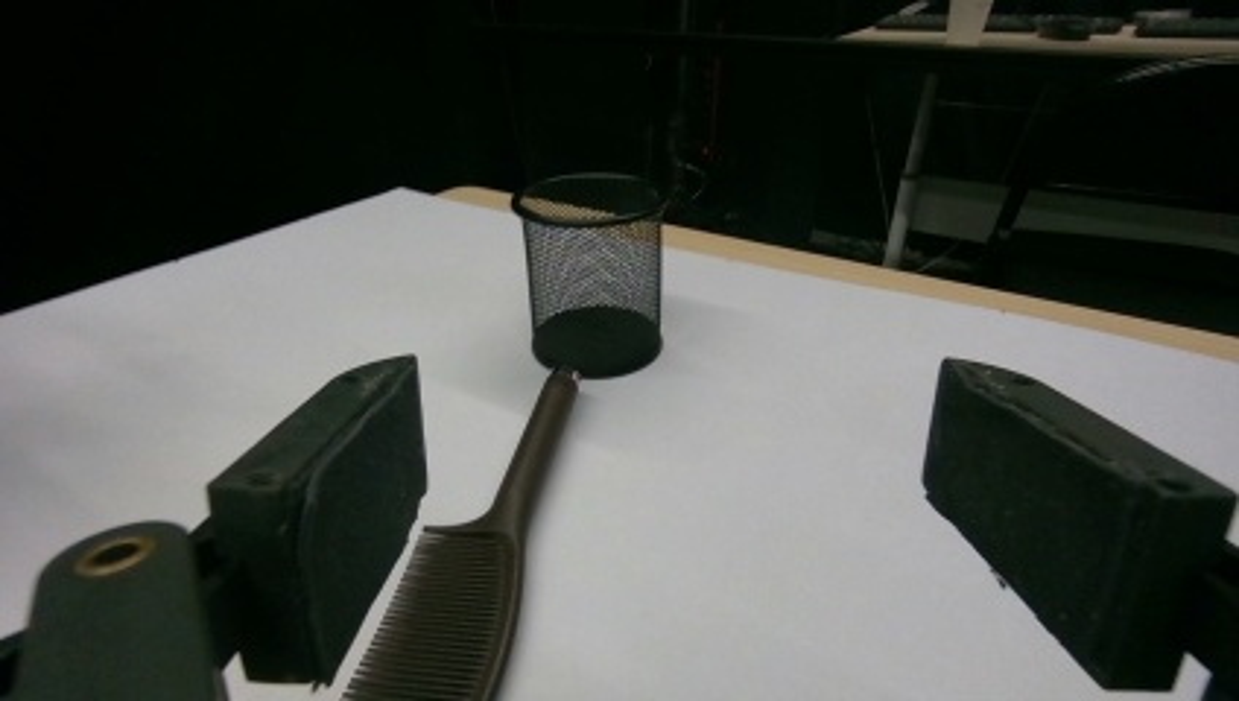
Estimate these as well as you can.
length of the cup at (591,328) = 126 mm
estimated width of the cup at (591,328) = 73 mm
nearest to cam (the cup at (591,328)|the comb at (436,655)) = The comb
